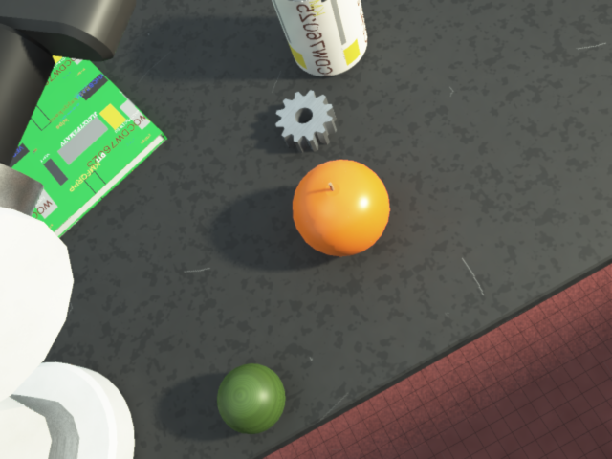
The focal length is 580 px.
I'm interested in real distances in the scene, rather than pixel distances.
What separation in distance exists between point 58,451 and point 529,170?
426mm

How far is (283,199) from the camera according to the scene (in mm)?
520

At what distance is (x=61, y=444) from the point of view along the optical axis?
424mm

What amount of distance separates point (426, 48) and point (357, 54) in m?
0.066

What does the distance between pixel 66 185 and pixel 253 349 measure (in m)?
0.255

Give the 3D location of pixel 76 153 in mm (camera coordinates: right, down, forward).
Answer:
(-231, -76, 577)

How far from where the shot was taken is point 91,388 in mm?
458

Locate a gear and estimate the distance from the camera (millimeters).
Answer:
[302,114], 534 millimeters

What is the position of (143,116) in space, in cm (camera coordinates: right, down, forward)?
(-16.2, -11.3, 57.5)

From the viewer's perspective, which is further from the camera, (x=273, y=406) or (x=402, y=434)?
(x=402, y=434)

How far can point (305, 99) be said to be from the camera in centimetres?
52.7

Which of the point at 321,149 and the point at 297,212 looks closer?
the point at 297,212

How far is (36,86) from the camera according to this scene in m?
0.311

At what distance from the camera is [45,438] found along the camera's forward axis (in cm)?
36.7

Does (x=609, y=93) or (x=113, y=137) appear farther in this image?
(x=113, y=137)

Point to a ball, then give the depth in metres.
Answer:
(251, 399), 0.411 metres

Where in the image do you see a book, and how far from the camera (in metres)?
(81, 142), 0.580 metres

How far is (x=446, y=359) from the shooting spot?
1262 mm

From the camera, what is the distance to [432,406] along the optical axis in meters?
1.233

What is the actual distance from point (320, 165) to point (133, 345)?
0.227m
